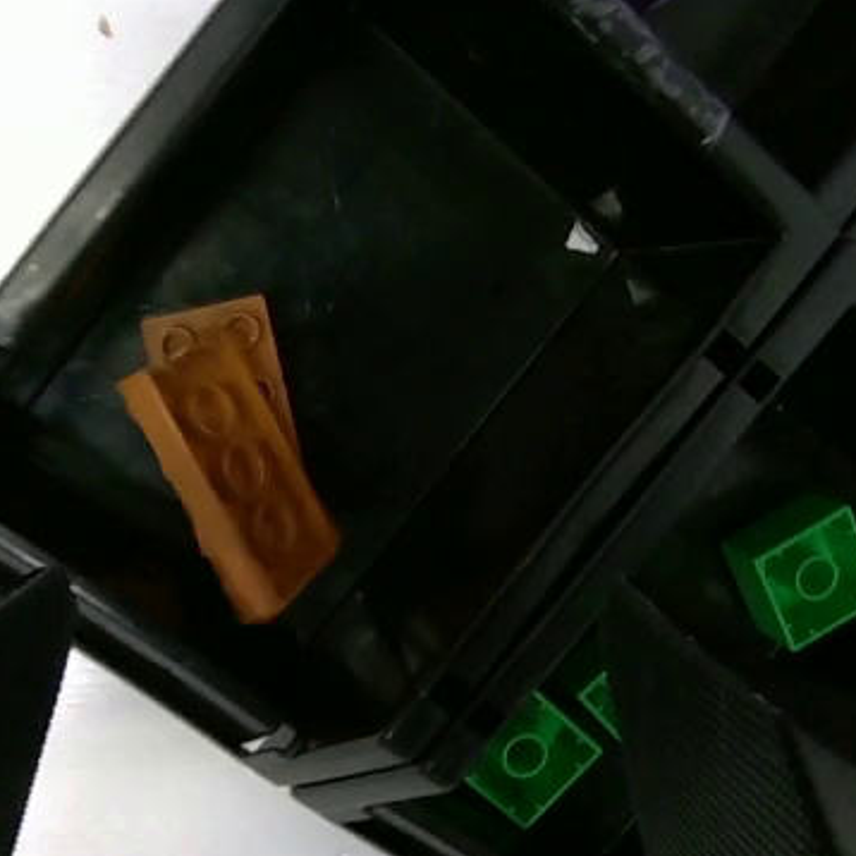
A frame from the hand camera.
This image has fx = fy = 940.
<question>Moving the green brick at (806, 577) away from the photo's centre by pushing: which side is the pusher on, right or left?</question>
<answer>Left</answer>
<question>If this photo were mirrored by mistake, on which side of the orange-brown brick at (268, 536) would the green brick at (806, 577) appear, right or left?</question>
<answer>Left</answer>
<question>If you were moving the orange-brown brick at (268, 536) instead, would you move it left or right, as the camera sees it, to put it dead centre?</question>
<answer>Right</answer>
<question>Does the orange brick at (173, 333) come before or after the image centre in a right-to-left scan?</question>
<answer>After</answer>
